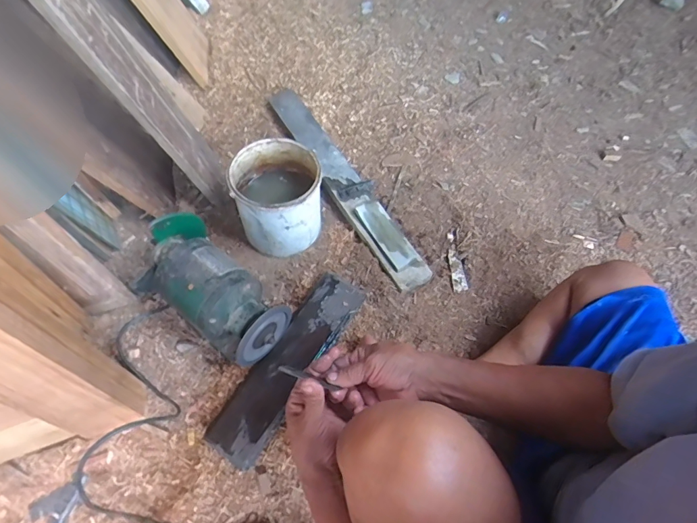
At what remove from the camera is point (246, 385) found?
764 mm

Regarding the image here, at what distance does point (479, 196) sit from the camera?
99.1cm

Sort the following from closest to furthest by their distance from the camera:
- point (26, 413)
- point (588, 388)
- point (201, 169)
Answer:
point (588, 388), point (26, 413), point (201, 169)

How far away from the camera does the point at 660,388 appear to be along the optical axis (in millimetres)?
363

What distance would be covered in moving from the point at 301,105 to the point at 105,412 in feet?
2.66

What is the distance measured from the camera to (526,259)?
899 millimetres

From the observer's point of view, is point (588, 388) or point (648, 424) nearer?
point (648, 424)

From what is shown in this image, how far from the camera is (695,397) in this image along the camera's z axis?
31.5 cm

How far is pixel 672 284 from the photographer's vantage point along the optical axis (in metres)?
0.85

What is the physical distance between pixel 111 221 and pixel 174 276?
1.357 ft

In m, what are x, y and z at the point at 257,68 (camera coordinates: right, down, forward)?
(-0.259, -0.549, 1.196)

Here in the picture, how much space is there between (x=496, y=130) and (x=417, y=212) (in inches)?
13.76

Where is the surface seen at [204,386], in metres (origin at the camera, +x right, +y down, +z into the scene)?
(-0.268, 0.232, 0.782)

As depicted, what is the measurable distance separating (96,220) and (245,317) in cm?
46.7

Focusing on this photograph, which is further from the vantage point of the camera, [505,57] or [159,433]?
[505,57]

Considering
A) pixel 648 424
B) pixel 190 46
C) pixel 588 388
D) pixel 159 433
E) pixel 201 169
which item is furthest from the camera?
pixel 190 46

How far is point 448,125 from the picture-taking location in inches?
44.49

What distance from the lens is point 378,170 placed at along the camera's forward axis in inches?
41.18

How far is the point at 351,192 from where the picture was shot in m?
0.96

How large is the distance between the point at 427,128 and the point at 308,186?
40.3 cm

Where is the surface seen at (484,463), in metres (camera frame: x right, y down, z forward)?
(0.109, 0.161, 0.336)

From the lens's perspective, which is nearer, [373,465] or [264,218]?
[373,465]

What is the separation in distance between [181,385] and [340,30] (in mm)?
1138
